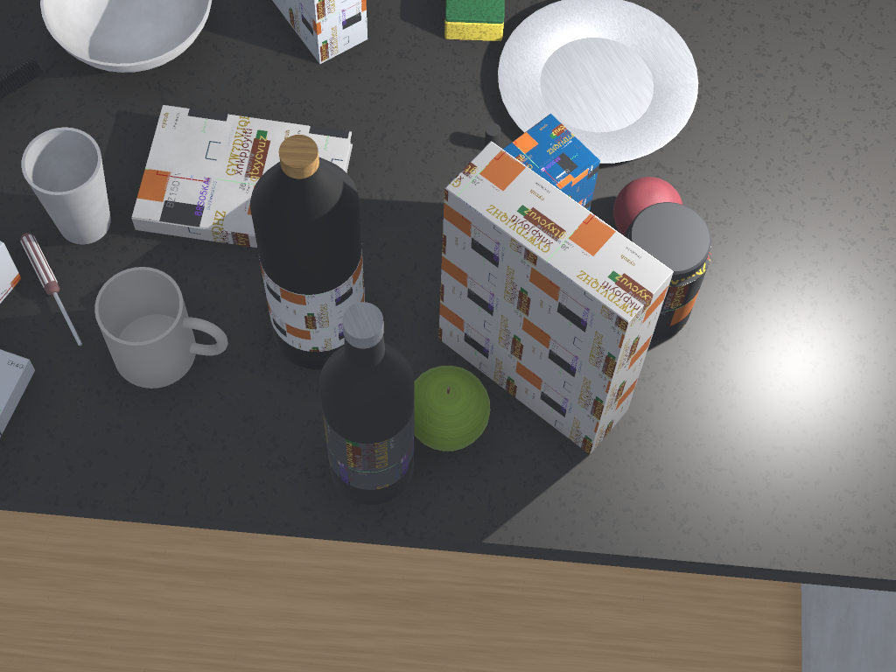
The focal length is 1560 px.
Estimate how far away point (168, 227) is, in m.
1.493
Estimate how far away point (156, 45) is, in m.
1.597
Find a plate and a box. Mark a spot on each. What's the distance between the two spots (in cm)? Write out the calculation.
Plate: pixel (600, 76), depth: about 159.2 cm
Box: pixel (545, 296), depth: about 123.4 cm
Difference in the image plane: about 24.7 cm
Depth difference = 159.2 - 123.4 = 35.8 cm
Total distance = sqrt(difference in the image plane^2 + depth difference^2) = sqrt(24.7^2 + 35.8^2) = 43.5 cm
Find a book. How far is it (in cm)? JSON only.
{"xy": [216, 171], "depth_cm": 151.1}
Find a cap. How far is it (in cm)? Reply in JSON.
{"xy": [493, 134], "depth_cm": 152.9}
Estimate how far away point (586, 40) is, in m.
1.611
